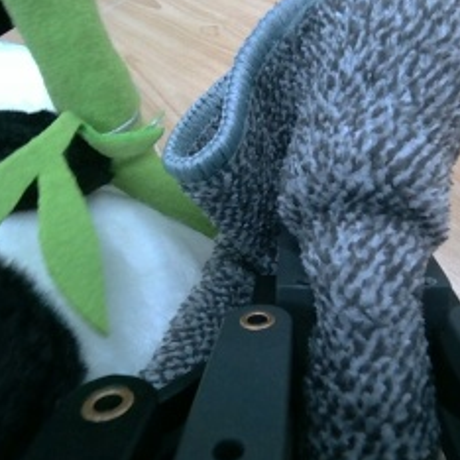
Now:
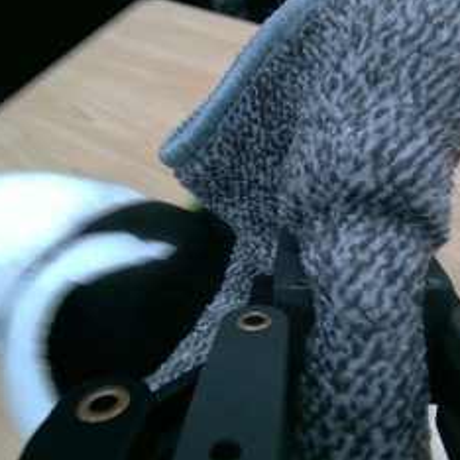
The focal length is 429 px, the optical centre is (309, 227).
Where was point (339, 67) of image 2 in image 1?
moved
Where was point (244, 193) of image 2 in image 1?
moved
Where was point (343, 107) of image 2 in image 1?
moved
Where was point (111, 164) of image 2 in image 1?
[170, 53]
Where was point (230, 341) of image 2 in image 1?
on the gripper
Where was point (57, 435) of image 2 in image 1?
on the gripper
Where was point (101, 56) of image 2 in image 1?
out of view
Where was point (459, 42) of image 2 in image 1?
moved
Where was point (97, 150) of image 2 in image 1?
[158, 38]
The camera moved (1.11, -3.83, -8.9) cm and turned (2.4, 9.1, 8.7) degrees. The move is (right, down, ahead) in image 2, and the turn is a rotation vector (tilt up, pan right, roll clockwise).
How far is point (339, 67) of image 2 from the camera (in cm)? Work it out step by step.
Match in image 1: it moved, so can't triangulate
Depth ~ 8.0 cm
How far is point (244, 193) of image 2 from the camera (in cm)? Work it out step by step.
Match in image 1: it moved, so can't triangulate
Depth ~ 11.0 cm
